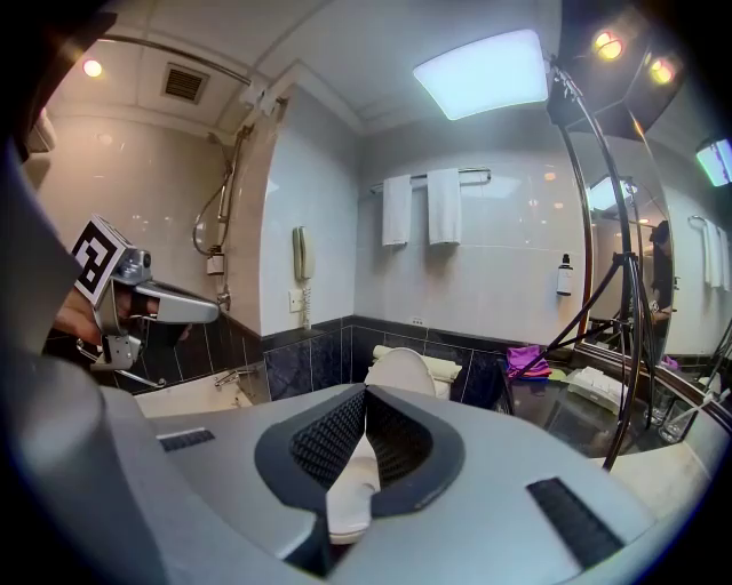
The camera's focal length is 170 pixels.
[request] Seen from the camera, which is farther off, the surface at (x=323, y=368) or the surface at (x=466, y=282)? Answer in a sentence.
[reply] The surface at (x=323, y=368) is further away.
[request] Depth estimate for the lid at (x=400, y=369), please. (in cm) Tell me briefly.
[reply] Approximately 70.6cm.
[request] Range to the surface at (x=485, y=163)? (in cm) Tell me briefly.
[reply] 59.3cm.
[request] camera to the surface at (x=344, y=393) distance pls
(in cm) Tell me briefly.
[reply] Depth: 9.6cm.
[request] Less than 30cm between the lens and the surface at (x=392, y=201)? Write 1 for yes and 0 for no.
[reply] 0
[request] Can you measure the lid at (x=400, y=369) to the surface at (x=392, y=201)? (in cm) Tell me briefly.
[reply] approx 78.6cm
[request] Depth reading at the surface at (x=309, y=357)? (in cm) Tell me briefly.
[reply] Maybe 79.4cm.
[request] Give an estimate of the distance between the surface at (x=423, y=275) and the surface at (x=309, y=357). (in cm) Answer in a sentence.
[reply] The distance is about 68.5cm.
